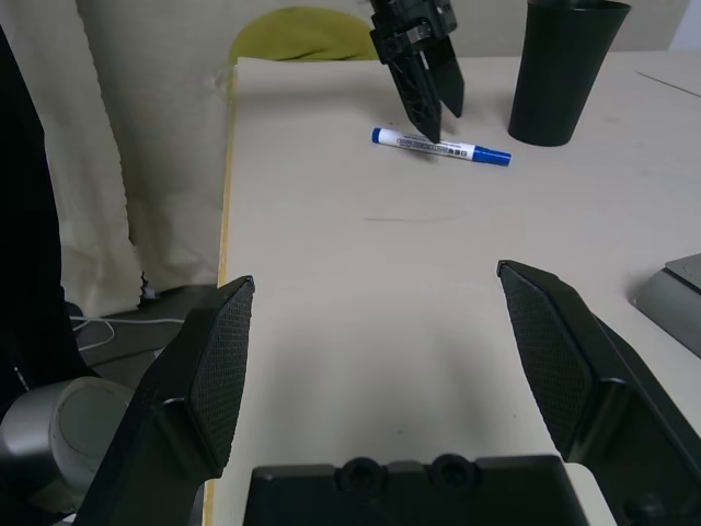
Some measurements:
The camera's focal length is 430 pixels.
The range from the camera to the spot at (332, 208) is 29.9 cm.
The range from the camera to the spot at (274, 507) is 6.0 cm.
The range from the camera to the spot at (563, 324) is 9.1 cm.
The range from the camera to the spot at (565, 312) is 9.4 cm.
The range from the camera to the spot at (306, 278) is 24.5 cm.
